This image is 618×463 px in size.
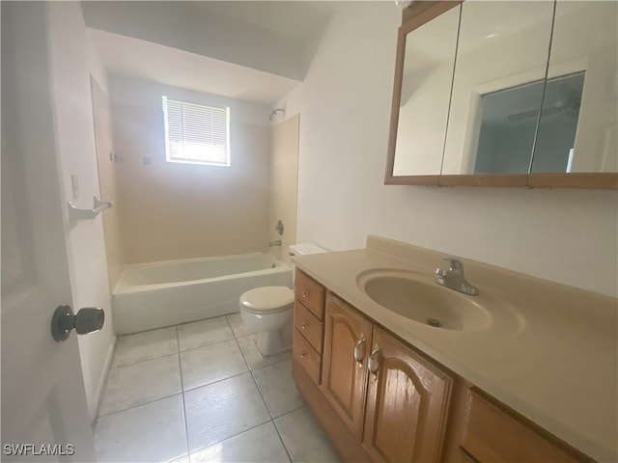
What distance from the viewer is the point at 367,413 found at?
0.90 metres

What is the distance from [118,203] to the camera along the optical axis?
7.78ft

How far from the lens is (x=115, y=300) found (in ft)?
6.28

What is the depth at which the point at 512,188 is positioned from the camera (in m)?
0.93

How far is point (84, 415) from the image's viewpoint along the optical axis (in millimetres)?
561

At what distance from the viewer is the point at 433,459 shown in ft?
2.19

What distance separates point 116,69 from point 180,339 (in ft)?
7.68

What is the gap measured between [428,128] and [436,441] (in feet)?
3.96

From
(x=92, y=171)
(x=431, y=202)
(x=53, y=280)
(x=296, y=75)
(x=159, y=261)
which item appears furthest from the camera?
(x=159, y=261)

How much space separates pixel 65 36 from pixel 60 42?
11cm

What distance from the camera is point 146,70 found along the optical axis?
2.12 meters

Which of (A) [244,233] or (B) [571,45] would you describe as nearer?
(B) [571,45]

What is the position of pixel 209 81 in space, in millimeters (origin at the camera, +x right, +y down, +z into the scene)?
(-919, -1381, 2277)

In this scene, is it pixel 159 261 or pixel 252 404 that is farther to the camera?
pixel 159 261

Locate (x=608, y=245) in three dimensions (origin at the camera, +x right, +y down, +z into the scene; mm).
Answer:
(892, 42, 737)

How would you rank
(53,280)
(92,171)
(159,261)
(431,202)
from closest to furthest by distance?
(53,280), (431,202), (92,171), (159,261)

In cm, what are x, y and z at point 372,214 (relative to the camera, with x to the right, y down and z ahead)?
(39, -11, 154)

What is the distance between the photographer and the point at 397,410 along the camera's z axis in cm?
78

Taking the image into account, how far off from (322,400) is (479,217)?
43.4 inches

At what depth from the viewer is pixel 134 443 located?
1170 mm

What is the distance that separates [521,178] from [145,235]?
9.90 feet

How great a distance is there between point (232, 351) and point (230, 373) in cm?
23

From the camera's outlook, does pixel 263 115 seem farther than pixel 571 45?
Yes
